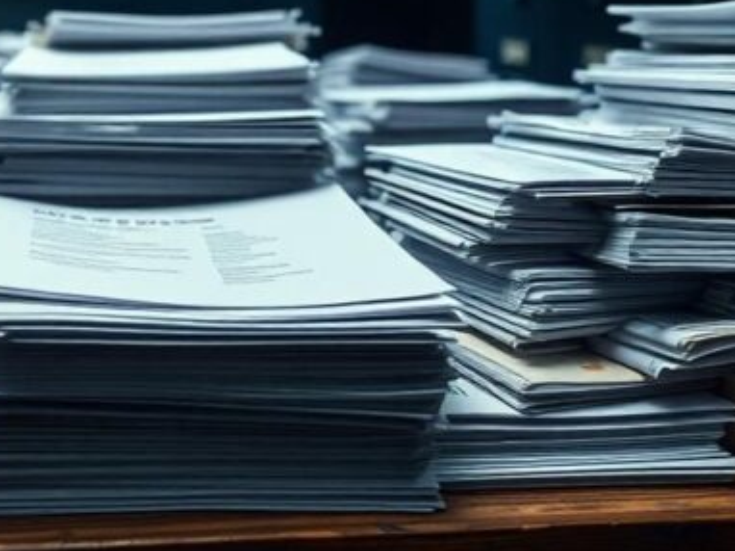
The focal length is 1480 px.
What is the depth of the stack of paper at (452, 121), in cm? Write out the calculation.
Edge pixels: (327, 126), (586, 100)
Actual span ~ 23.8 cm
Span in the image = sqrt((586 - 327)**2 + (126 - 100)**2) = 260 px
Depth = focal length * actual span / span in the image = 1480 * 23.8 / 260 = 135.5 cm
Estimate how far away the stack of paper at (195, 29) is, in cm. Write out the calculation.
Edge pixels: (40, 30), (318, 29)
Actual span ~ 23.7 cm
Span in the image = sqrt((318 - 40)**2 + (30 - 29)**2) = 278 px
Depth = focal length * actual span / span in the image = 1480 * 23.7 / 278 = 126.2 cm
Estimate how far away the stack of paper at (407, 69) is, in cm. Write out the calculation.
Edge pixels: (319, 69), (486, 61)
Actual span ~ 20.5 cm
Span in the image = sqrt((486 - 319)**2 + (69 - 61)**2) = 167 px
Depth = focal length * actual span / span in the image = 1480 * 20.5 / 167 = 181.7 cm
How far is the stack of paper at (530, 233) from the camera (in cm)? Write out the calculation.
Edge pixels: (366, 153), (698, 292)
Actual span ~ 19.7 cm
Span in the image = sqrt((698 - 366)**2 + (292 - 153)**2) = 360 px
Depth = focal length * actual span / span in the image = 1480 * 19.7 / 360 = 81.0 cm
